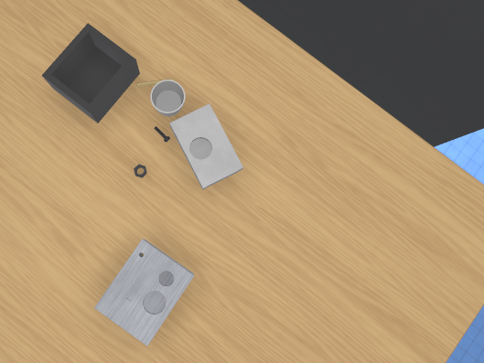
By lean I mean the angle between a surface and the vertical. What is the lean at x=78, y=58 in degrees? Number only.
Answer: 1
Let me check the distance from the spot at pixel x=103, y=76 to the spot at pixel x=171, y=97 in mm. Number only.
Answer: 100
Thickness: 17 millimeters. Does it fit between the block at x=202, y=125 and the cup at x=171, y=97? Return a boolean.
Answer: false
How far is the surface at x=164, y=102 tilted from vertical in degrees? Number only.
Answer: 90
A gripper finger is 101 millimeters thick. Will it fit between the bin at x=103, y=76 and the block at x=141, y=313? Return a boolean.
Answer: true
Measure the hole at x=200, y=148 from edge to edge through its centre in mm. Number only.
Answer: 31
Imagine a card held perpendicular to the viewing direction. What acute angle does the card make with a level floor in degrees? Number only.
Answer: 9
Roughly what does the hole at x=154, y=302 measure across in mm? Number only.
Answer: 28
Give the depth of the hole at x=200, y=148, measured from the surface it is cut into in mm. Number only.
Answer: 7
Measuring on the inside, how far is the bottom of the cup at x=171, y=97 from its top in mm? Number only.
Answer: 31
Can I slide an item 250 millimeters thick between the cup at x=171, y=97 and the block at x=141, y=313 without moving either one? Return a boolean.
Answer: false
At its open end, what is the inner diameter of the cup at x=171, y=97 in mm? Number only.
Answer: 43
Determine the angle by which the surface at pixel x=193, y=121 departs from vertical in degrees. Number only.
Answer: 90
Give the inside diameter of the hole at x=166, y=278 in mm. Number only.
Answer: 19
